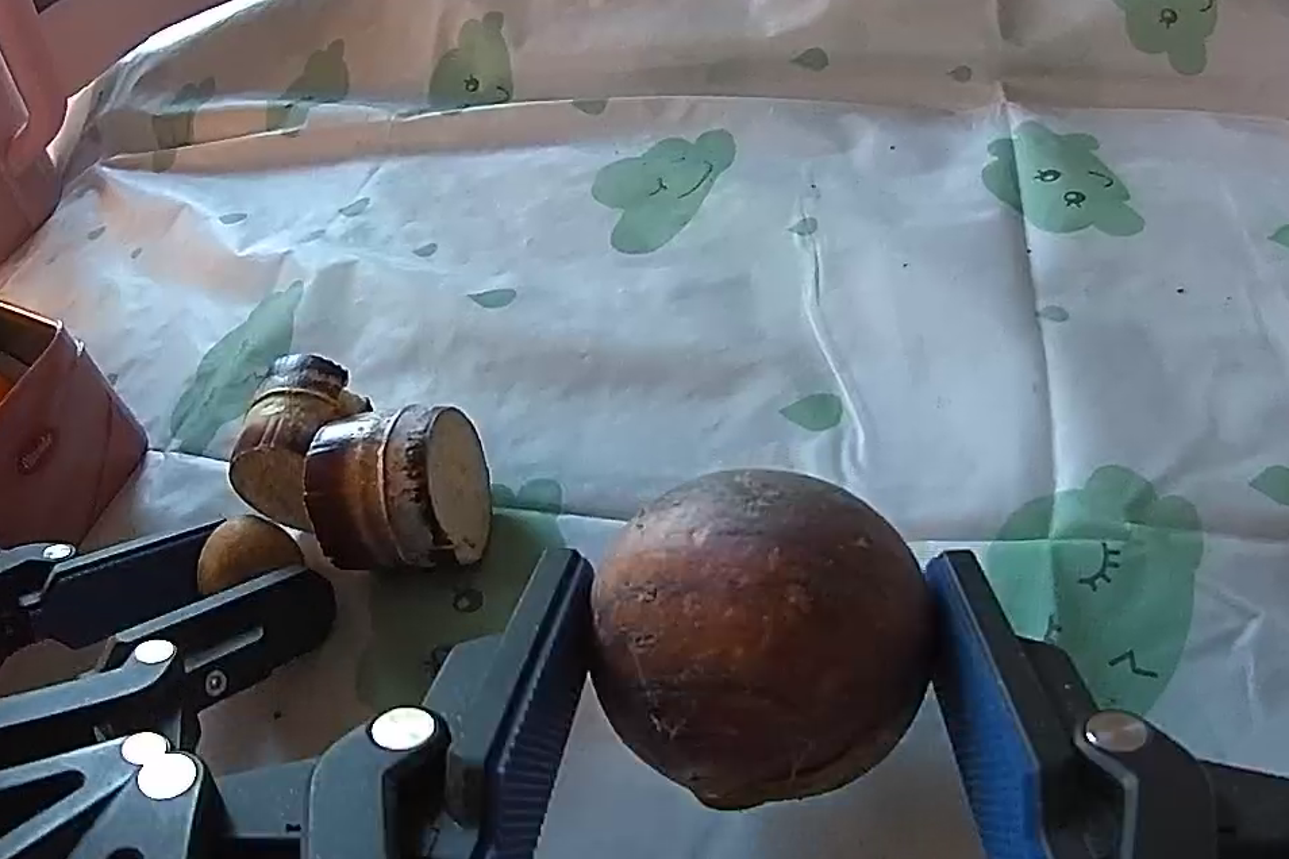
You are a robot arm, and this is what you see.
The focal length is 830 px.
Which side of the brown fruit at (243, 549), right or left, should a spoon go if it must sit between the brown fruit at (243, 549) and the larger reddish-brown round fruit at (761, 616) in the picture? Answer: right
For a time-of-flight sensor at the lens, would the brown fruit at (243, 549) or the larger reddish-brown round fruit at (761, 616) return its echo earlier? Answer the larger reddish-brown round fruit at (761, 616) or the brown fruit at (243, 549). Answer: the larger reddish-brown round fruit
To find the larger reddish-brown round fruit at (761, 616) in the image after spotting the brown fruit at (243, 549), should I look right or left? Answer: right
Relative to the brown fruit at (243, 549), does the larger reddish-brown round fruit at (761, 616) belong to the background or the foreground of the shot? Answer: the foreground
